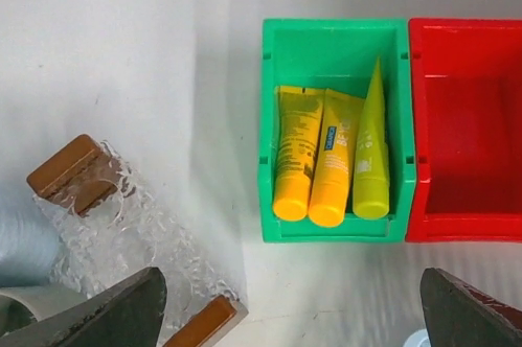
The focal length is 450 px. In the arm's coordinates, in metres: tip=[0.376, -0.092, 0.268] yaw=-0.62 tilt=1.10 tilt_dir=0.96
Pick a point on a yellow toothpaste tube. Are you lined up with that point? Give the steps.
Yellow toothpaste tube: at (371, 182)
Where the gripper would land if it went straight down: (301, 309)
Offset right in the image ≈ 0.057 m
Offset up in the image ≈ 0.095 m
Image right, in the arm's axes = (cos(yaw), sin(yaw)) = (cos(-0.62), sin(-0.62)) = (0.814, -0.581)
Image up, in the arm's axes = (-sin(yaw), cos(yaw)) = (0.581, 0.814)
Move = offset right * image right + offset up * image up = 0.057 * (0.814, -0.581) + 0.095 * (0.581, 0.814) = (0.102, 0.044) m
Target = tip + move = (0.376, -0.092) + (0.102, 0.044) = (0.478, -0.048) m
Distance to move = sqrt(0.102^2 + 0.044^2) = 0.111 m
Lined up (within 0.02 m)? 0.111 >= 0.02, so no
